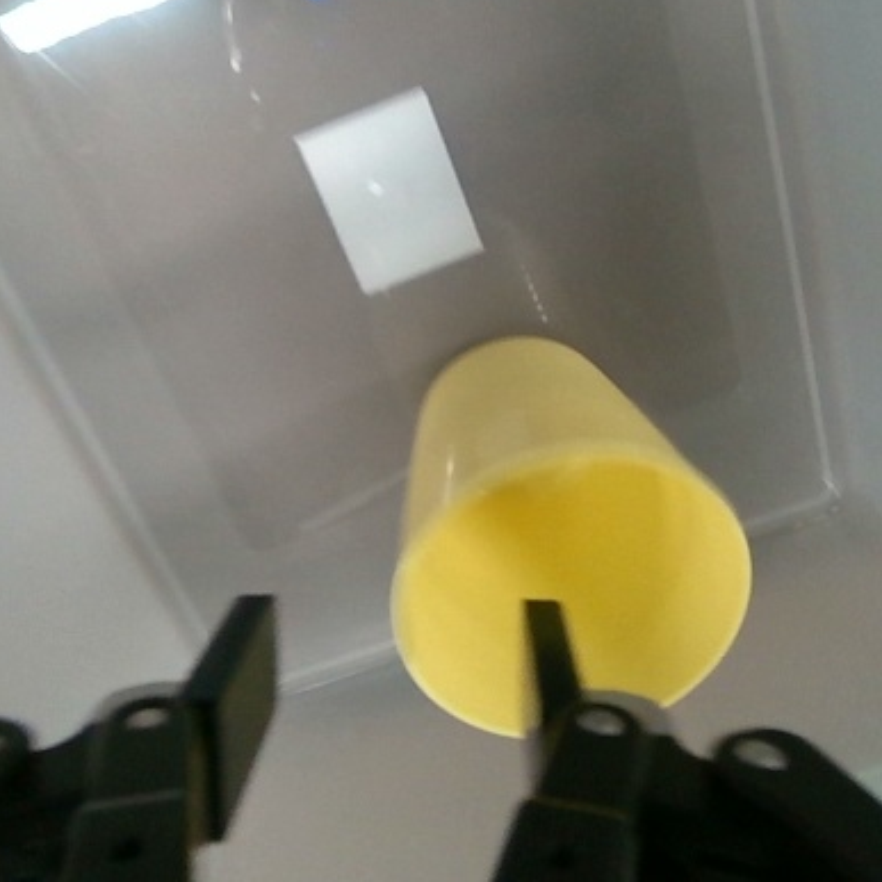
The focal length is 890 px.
Question: Does the cup appear on the right-hand side relative to the gripper?
Answer: Yes

Question: Gripper-frame vertical error to the cup?
Answer: 1.2 cm up

Question: Estimate how much forward motion is left before the fingertips draw level with the cup.
Answer: 9.0 cm

